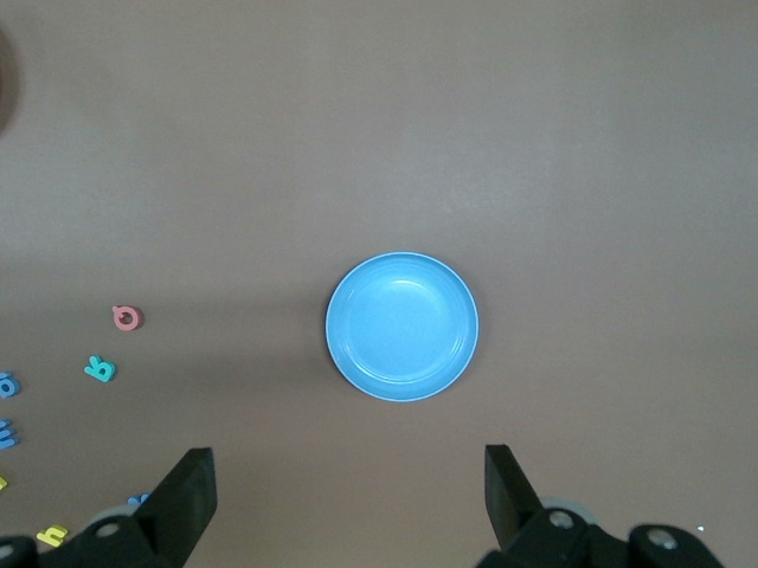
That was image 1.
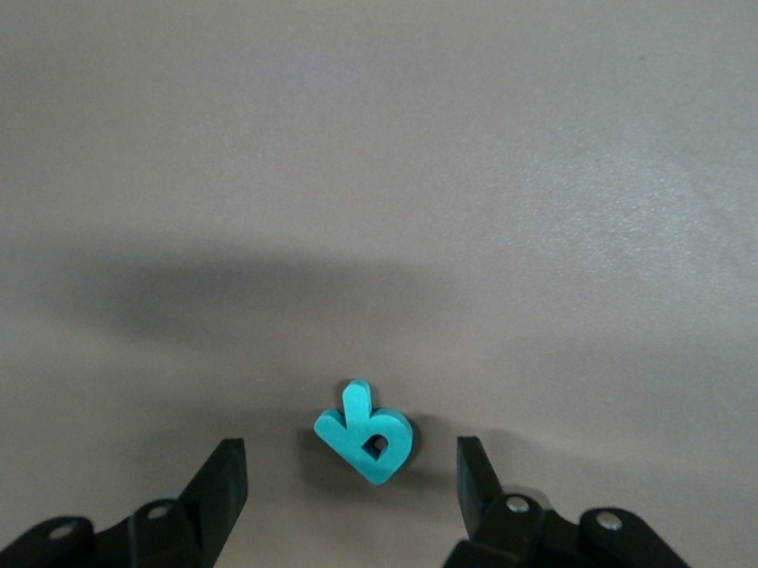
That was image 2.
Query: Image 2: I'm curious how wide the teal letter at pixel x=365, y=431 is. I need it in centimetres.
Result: 3.0
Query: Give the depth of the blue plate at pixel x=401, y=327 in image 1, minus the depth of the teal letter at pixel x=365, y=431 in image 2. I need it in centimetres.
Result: 44.5
